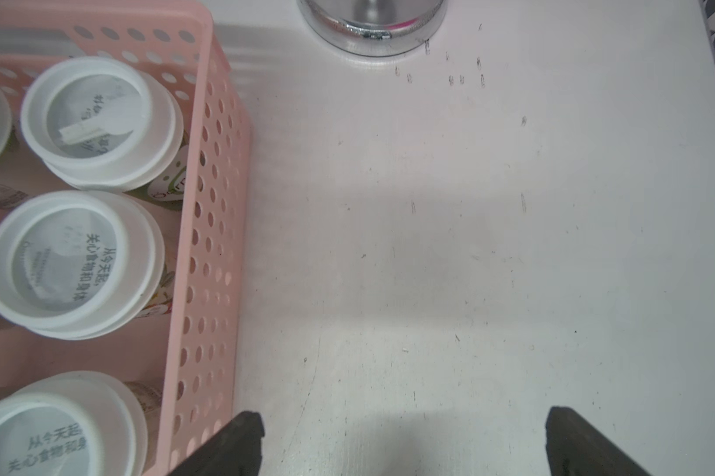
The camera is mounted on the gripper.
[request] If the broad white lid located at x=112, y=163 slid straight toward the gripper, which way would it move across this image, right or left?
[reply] right
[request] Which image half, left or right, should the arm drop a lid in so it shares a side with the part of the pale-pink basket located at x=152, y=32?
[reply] left
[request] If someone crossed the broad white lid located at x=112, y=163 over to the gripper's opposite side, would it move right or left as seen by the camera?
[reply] right
